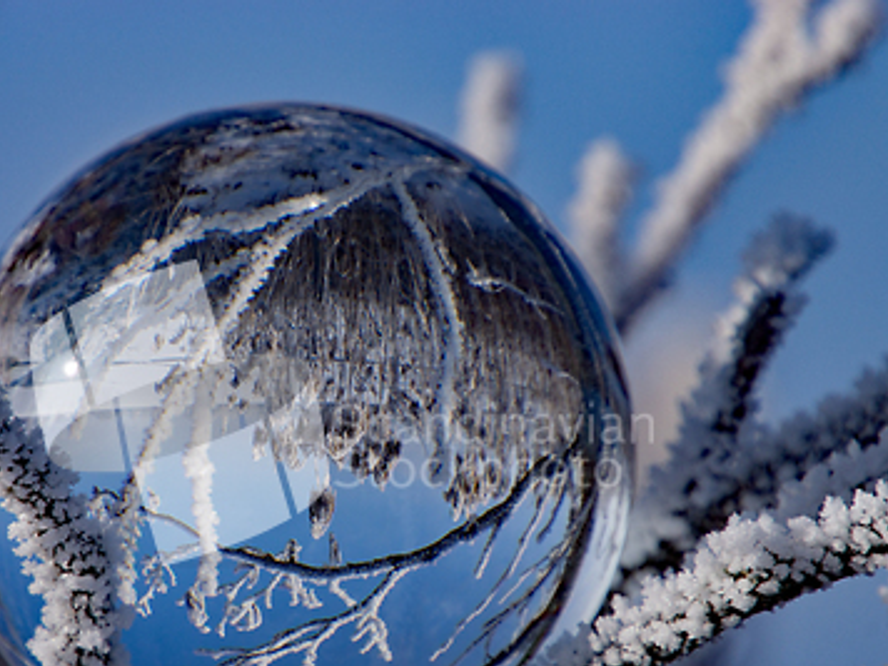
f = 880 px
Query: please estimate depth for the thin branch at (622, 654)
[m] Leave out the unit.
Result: 0.089
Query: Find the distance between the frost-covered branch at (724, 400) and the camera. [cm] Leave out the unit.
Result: 13.7
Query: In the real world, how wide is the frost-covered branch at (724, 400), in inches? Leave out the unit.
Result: 0.4
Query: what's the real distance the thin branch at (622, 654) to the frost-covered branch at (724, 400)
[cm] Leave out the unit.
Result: 6.3
